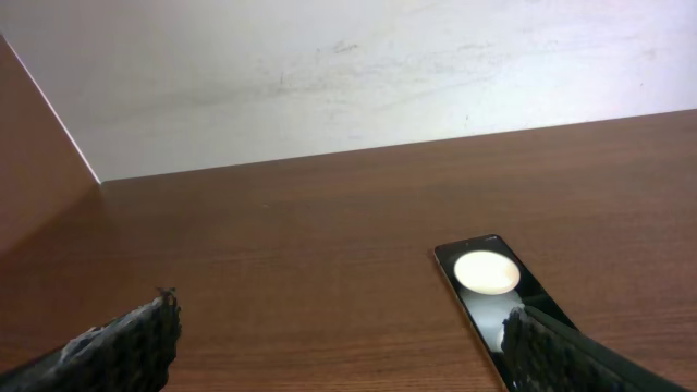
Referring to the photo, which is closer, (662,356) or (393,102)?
(662,356)

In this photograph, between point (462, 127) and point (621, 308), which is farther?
point (462, 127)

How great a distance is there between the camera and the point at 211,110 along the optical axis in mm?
609

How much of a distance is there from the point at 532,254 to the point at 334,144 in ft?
1.290

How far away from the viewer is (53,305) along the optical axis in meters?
0.393

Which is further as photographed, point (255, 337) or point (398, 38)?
point (398, 38)

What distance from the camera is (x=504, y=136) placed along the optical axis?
589 mm

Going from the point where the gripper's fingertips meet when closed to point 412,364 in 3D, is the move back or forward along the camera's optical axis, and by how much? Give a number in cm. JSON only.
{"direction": "forward", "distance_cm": 16.8}

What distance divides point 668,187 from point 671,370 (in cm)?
25.6

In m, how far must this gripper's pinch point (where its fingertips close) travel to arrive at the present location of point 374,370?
0.196

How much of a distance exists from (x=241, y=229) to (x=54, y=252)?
0.899 ft

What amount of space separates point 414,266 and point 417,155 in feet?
0.878

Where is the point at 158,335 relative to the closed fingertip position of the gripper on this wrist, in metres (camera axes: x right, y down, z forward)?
(-0.045, 0.000, -0.010)

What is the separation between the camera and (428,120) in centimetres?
61.9

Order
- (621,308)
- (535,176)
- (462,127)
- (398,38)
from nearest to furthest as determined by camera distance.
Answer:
1. (621,308)
2. (535,176)
3. (398,38)
4. (462,127)

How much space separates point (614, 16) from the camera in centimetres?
52.5

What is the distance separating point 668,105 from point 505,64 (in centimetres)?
28.0

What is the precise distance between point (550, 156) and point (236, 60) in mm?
501

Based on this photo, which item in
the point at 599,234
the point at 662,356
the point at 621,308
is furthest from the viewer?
the point at 599,234

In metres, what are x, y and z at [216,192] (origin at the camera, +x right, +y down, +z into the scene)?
(-0.216, -0.008, 0.572)

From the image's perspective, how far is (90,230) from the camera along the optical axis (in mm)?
530

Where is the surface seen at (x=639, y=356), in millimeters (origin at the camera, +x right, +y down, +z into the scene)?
(200, 110, 241)

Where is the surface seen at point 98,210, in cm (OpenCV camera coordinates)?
(-42.0, 2.3, 58.6)

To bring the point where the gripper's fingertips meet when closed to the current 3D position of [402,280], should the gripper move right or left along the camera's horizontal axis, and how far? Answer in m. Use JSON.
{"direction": "right", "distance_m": 0.052}

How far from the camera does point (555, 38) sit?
1.786ft

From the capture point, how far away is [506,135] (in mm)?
592

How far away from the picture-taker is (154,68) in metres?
0.573
